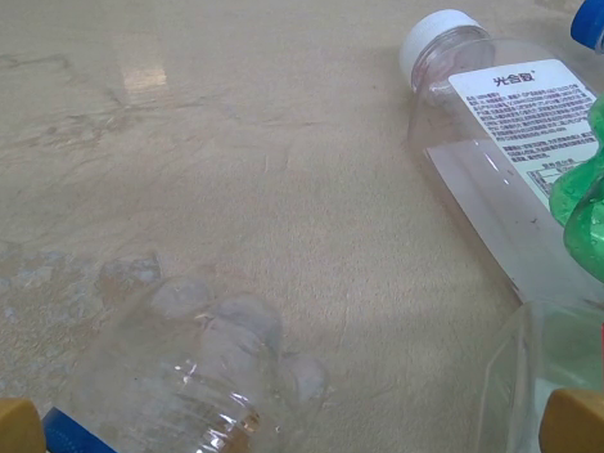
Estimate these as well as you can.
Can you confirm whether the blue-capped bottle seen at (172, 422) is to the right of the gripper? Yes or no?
No.
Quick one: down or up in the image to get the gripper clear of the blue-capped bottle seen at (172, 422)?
Up.
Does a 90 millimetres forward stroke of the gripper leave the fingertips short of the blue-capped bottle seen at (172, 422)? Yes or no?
No.
